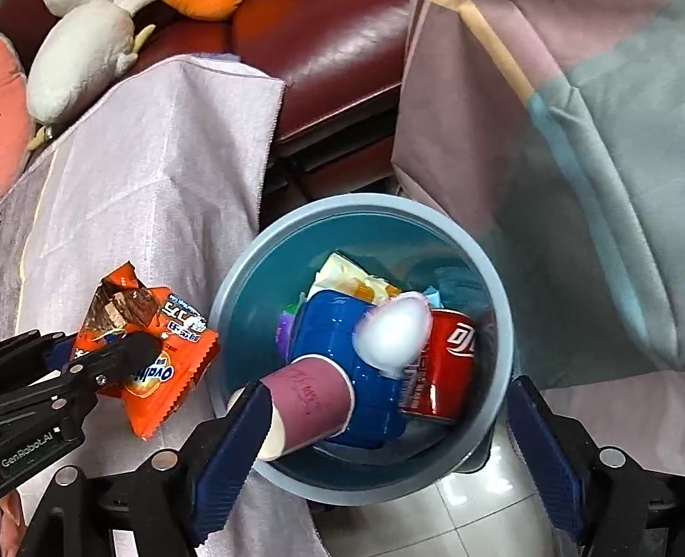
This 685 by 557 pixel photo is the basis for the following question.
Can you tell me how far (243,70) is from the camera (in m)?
0.440

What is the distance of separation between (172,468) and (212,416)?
20.3cm

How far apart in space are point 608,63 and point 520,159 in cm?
8.9

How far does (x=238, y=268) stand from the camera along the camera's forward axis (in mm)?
304

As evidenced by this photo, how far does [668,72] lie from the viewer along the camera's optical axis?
0.096m

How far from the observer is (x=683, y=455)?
0.089 m

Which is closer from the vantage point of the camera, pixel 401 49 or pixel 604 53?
pixel 604 53

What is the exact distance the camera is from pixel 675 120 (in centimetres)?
9.6

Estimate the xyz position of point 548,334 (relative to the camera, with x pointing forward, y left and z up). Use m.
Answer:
(0.236, -0.146, -0.040)

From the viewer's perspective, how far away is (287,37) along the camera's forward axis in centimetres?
47.0

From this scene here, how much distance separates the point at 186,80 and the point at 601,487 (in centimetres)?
50.9

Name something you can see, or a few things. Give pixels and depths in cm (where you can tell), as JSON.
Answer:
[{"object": "blue tub", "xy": [328, 339], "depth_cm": 31.1}, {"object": "red soda can", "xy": [447, 363], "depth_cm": 28.7}, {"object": "white egg-shaped cup", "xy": [392, 329], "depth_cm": 29.1}, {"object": "white duck", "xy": [81, 52]}, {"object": "bin", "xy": [361, 211], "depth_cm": 30.0}, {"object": "maroon paper cup", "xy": [307, 400], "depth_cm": 25.3}]

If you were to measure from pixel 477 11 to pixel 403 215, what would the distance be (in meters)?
0.165

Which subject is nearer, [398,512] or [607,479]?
[607,479]

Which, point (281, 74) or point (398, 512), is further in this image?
point (398, 512)

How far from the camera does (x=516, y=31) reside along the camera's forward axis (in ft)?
0.557

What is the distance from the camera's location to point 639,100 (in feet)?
0.365

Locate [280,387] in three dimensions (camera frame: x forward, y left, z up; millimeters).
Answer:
(248, 44, -74)
